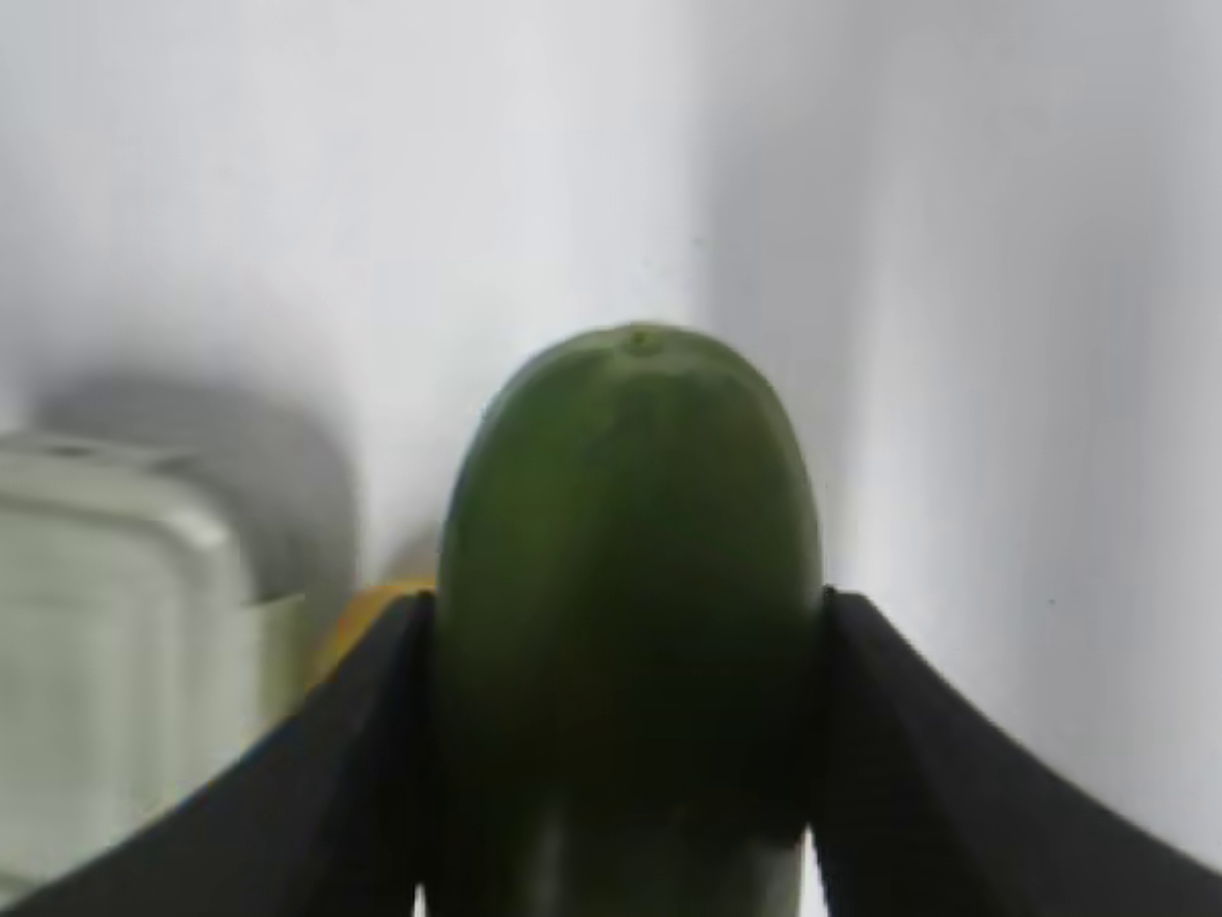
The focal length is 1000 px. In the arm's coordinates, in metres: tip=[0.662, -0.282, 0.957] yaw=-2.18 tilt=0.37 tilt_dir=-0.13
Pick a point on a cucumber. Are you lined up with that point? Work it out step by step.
Cucumber: pixel (629, 527)
Going straight down, the gripper lands at: (625, 661)
Error right in the picture ≈ 0.005 m
Error up in the picture ≈ 0.021 m
Picture right, in the arm's axes = (cos(yaw), sin(yaw)) = (cos(-2.18), sin(-2.18)) = (-0.572, -0.820)
Picture up, in the arm's axes = (-sin(yaw), cos(yaw)) = (0.820, -0.572)
Move = error right * picture right + error up * picture up = 0.005 * (-0.572, -0.820) + 0.021 * (0.820, -0.572) = (0.014, -0.016) m
Target = tip + move = (0.662, -0.282) + (0.014, -0.016) = (0.676, -0.298) m
Length of the move = sqrt(0.014^2 + (-0.016)^2) = 0.021 m
Lined up (within 0.02 m)? 0.021 >= 0.02, so no
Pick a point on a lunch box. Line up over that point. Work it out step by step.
Lunch box: pixel (102, 651)
Going straight down, the gripper lands at: (625, 661)
Error right in the picture ≈ -0.139 m
Error up in the picture ≈ -0.033 m
Picture right, in the arm's axes = (cos(yaw), sin(yaw)) = (cos(-2.18), sin(-2.18)) = (-0.572, -0.820)
Picture up, in the arm's axes = (-sin(yaw), cos(yaw)) = (0.820, -0.572)
Move = error right * picture right + error up * picture up = -0.139 * (-0.572, -0.820) + (-0.033) * (0.820, -0.572) = (0.052, 0.133) m
Target = tip + move = (0.662, -0.282) + (0.052, 0.133) = (0.714, -0.149) m
Length of the move = sqrt(0.052^2 + 0.133^2) = 0.143 m
Lined up to begin with (within 0.02 m)? 0.143 >= 0.02, so no
